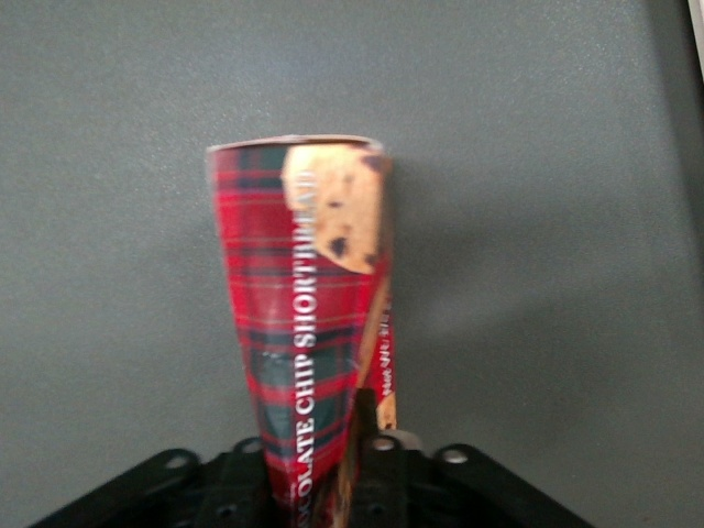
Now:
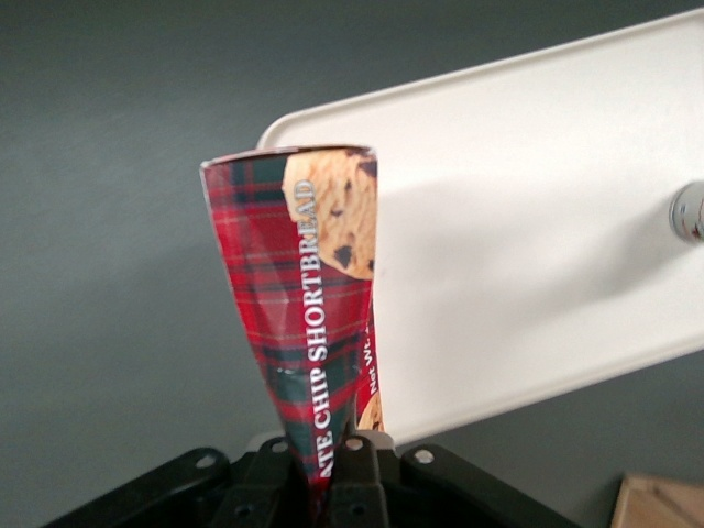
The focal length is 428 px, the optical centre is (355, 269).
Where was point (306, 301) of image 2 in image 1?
moved
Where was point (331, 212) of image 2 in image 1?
moved
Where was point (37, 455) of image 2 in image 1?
[250, 411]
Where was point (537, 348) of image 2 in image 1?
out of view
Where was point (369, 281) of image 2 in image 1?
moved
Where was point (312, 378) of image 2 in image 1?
moved
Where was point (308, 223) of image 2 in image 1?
moved
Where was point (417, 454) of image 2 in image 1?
on the gripper
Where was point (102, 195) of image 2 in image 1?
out of view
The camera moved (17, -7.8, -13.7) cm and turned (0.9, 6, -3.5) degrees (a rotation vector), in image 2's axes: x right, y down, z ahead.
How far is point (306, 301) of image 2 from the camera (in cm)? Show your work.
Same point in image 1: it moved, so can't triangulate
Estimated depth ≈ 9.9 cm
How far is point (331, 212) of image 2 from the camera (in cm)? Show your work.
Same point in image 1: it moved, so can't triangulate
Estimated depth ≈ 9.7 cm
